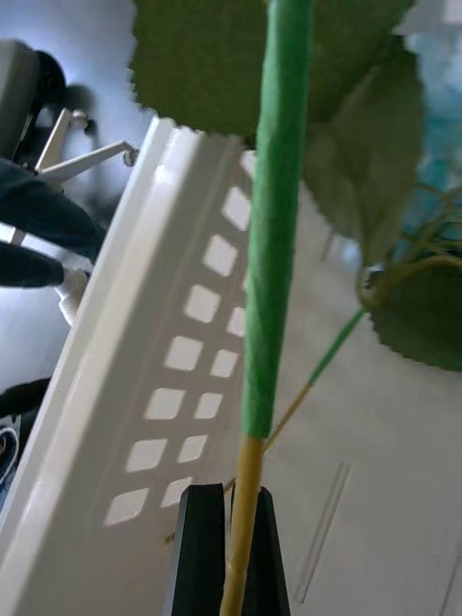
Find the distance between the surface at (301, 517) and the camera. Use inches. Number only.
8.0
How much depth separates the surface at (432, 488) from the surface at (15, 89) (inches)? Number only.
49.4
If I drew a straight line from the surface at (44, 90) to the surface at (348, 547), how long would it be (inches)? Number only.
77.5
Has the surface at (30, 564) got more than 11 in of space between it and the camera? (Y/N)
N
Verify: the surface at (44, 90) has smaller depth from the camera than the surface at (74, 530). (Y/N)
N
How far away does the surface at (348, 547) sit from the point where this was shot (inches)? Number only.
7.5
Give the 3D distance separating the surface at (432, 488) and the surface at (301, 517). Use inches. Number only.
2.7
